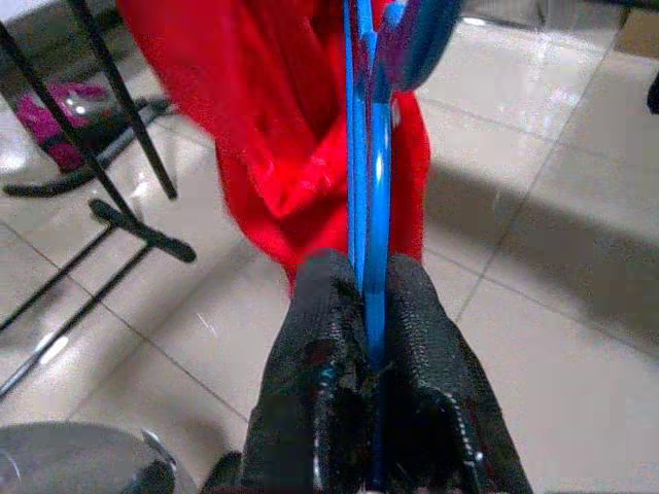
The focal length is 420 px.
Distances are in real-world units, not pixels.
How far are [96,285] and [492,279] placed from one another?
3.056ft

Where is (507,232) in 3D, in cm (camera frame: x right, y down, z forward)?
(43.8, -2.5, 103.0)

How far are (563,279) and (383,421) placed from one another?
102.6cm

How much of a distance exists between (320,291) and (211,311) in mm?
912

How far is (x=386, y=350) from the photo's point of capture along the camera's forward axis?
2.73 inches

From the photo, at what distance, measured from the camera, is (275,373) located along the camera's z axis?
0.063 meters

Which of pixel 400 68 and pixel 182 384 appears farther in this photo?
pixel 182 384

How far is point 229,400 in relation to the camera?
2.707 ft

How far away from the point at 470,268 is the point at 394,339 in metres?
0.969

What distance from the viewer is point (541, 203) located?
1071 millimetres

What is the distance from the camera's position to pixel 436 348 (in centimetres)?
6.4

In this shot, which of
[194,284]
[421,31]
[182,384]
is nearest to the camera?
[421,31]

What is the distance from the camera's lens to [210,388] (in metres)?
0.843

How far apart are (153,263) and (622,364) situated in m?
1.046

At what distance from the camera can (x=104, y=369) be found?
891 millimetres

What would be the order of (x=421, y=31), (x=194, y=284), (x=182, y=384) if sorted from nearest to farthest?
1. (x=421, y=31)
2. (x=182, y=384)
3. (x=194, y=284)

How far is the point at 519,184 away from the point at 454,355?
117.1 cm

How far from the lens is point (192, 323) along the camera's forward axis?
3.037 ft

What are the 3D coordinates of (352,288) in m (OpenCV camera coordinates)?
(0.004, 0.008, 0.075)

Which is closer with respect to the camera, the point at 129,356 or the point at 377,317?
the point at 377,317

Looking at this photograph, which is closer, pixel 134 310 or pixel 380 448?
pixel 380 448

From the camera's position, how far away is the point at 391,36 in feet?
0.205

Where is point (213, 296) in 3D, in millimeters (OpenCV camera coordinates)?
(-256, 123, 957)
